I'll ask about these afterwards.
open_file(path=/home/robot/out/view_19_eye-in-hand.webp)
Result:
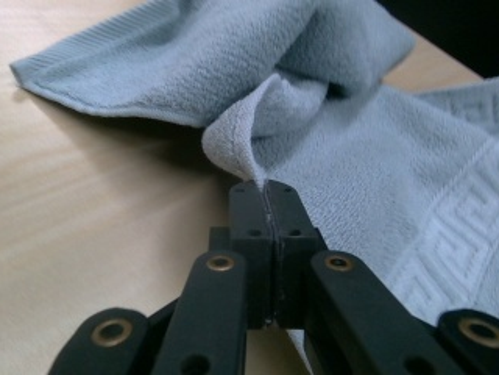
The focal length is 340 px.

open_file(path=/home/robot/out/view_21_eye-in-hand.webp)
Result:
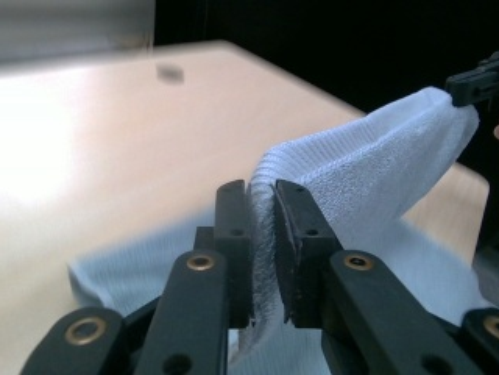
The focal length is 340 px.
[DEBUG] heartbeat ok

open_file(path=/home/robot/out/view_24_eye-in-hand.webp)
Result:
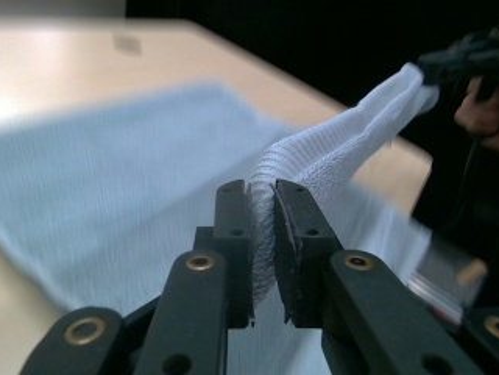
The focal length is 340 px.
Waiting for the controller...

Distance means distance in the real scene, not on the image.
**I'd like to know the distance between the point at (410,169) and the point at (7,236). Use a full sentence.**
Going straight from the point at (410,169) to the point at (7,236) covers 0.56m.

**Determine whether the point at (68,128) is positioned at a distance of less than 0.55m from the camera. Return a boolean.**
true

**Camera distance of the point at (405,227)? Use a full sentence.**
The camera's distance to the point at (405,227) comes out to 0.41m.

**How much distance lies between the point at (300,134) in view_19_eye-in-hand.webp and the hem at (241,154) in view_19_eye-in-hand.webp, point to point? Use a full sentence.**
In the real scene, the point at (300,134) in view_19_eye-in-hand.webp and the hem at (241,154) in view_19_eye-in-hand.webp are separated by 0.10m, point to point.

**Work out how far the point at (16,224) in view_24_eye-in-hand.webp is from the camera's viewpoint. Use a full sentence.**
The estimated depth of the point at (16,224) in view_24_eye-in-hand.webp from the camera is 0.23m.

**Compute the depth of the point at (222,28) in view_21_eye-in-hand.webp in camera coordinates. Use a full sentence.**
Relative to the camera, the point at (222,28) in view_21_eye-in-hand.webp sits at a depth of 1.53m.

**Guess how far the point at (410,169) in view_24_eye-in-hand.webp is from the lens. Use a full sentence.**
The camera is separated from the point at (410,169) in view_24_eye-in-hand.webp by 0.57m.

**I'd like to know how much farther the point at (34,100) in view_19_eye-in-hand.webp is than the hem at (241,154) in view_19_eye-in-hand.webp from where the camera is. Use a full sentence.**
Relative to the camera, the point at (34,100) in view_19_eye-in-hand.webp is deeper than the hem at (241,154) in view_19_eye-in-hand.webp by 0.06m.

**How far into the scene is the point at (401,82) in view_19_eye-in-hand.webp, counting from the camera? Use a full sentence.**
Looking through the camera, the point at (401,82) in view_19_eye-in-hand.webp is about 0.41m away.

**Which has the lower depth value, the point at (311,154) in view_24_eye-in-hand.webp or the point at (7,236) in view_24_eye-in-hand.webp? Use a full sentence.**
Depth-wise, of the point at (311,154) in view_24_eye-in-hand.webp and the point at (7,236) in view_24_eye-in-hand.webp, the nearer is the point at (311,154) in view_24_eye-in-hand.webp.

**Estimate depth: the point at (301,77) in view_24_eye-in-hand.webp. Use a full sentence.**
The point at (301,77) in view_24_eye-in-hand.webp is at a depth of 1.33m.

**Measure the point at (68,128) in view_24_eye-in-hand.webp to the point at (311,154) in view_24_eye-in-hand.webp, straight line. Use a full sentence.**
The distance of the point at (68,128) in view_24_eye-in-hand.webp from the point at (311,154) in view_24_eye-in-hand.webp is about 0.30m.

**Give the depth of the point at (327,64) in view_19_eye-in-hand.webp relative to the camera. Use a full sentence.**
The depth of the point at (327,64) in view_19_eye-in-hand.webp is 0.21m.

